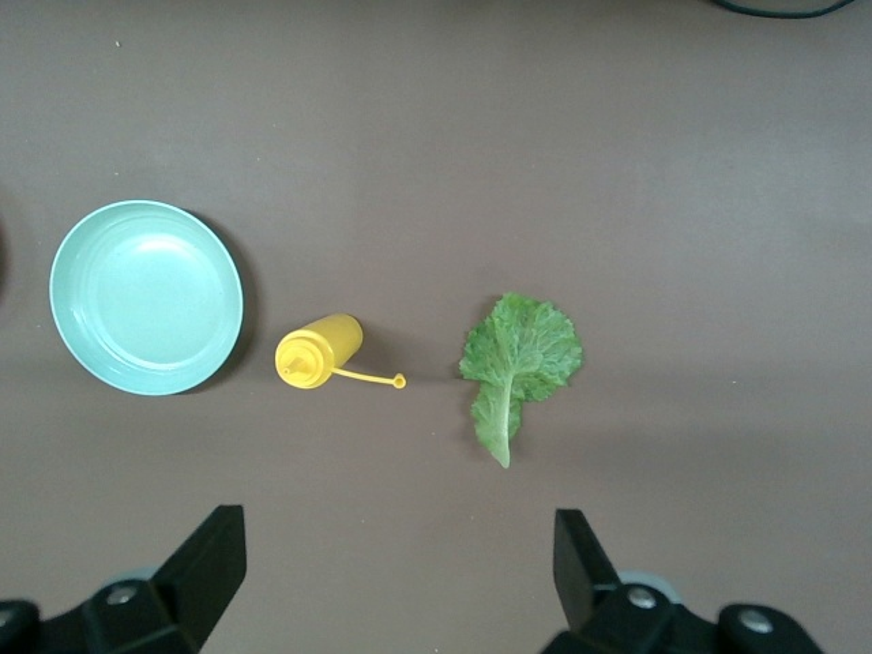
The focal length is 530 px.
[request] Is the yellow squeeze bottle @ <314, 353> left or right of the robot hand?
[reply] left
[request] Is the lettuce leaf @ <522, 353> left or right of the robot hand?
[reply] right
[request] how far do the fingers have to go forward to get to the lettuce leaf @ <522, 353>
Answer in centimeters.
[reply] about 37 cm
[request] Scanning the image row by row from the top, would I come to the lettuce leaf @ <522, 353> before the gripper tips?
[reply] yes
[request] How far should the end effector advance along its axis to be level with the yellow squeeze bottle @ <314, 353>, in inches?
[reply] about 10 in
